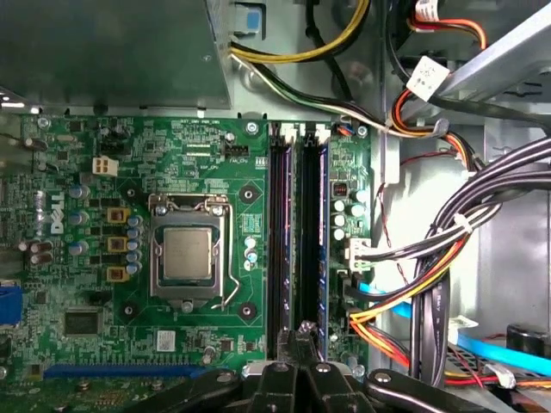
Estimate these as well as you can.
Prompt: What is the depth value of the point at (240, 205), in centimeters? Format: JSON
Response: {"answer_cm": 22.1}

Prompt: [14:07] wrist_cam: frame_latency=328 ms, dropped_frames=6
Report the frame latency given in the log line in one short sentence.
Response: The frame latency is 328 ms.

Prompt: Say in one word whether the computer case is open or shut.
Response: Open

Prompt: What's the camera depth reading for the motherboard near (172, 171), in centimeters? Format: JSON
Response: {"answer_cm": 21.9}

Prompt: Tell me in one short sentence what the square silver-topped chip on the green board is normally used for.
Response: It is a processor, used to run a computer's programs and calculations.

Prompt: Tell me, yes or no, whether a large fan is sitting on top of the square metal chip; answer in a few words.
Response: No, there isn't one.

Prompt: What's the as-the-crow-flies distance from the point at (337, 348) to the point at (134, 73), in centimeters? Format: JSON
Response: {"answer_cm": 20.2}

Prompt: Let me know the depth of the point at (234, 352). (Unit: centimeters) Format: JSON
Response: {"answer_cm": 21.9}

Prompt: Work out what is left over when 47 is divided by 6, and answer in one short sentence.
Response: The remainder is 5.

